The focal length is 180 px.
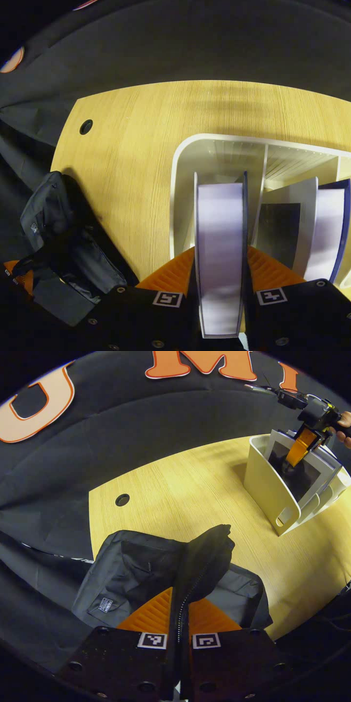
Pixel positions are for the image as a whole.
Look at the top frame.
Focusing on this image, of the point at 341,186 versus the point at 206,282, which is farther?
the point at 206,282

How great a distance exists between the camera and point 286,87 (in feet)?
0.972

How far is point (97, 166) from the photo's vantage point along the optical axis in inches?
16.33

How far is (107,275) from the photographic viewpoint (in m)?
0.308

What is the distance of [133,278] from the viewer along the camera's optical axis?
31.5 centimetres

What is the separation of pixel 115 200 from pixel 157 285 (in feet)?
1.039

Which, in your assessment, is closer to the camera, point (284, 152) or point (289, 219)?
point (289, 219)

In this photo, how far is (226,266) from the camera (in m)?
0.101

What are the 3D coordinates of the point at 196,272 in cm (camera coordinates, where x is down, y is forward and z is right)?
(7.6, 9.9, 1.1)

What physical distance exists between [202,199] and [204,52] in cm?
30.6

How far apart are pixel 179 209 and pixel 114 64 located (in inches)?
15.32

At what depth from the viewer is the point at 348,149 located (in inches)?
8.85

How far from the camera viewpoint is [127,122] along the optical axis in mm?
413

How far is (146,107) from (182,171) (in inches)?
12.52

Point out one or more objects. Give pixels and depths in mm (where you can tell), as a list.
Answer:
- counter [127, 140]: 398 mm
- book [219, 246]: 108 mm
- schoolbag [59, 230]

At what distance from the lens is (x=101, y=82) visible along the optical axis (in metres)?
0.402

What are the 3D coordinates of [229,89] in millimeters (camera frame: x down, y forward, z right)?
(-236, 344, 116)

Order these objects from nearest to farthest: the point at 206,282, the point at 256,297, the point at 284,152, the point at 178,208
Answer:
1. the point at 256,297
2. the point at 206,282
3. the point at 284,152
4. the point at 178,208
